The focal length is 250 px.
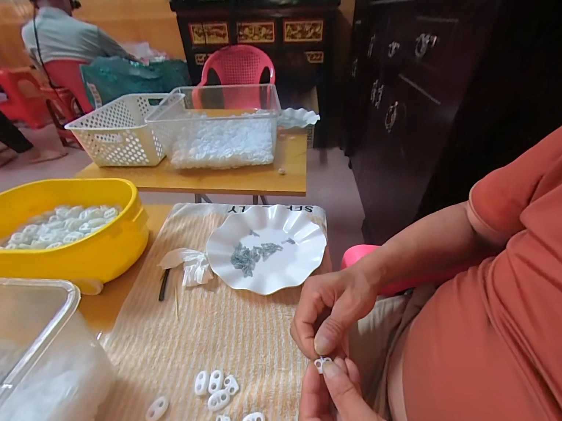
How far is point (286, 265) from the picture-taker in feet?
1.25

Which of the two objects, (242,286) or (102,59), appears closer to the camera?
(242,286)

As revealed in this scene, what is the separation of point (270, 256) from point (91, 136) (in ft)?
1.82

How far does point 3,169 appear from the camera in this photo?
162.9 centimetres

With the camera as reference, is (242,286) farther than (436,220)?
No

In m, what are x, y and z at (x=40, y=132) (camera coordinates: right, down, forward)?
(-1.746, -0.568, 1.784)

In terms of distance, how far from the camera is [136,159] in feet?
2.08

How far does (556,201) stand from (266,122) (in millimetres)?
639

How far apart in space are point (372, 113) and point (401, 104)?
34.8 centimetres

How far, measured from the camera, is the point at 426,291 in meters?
0.39

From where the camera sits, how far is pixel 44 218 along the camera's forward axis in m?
0.41

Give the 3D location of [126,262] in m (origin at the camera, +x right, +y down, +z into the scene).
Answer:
(-0.231, 0.077, 0.367)

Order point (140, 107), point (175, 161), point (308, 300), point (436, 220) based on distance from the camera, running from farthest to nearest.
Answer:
point (140, 107) > point (175, 161) > point (436, 220) > point (308, 300)

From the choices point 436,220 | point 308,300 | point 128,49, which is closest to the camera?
point 308,300

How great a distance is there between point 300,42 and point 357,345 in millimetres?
1659

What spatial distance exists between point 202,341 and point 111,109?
0.74m

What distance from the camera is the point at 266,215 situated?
467 mm

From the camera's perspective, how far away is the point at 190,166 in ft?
2.00

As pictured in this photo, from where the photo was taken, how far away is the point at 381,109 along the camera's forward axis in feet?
3.35

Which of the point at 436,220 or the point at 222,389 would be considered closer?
the point at 222,389

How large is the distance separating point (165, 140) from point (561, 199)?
68.9 cm

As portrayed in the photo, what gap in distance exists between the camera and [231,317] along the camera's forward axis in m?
0.33

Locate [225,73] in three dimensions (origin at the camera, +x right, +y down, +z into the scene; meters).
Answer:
(-0.323, -0.795, 1.432)
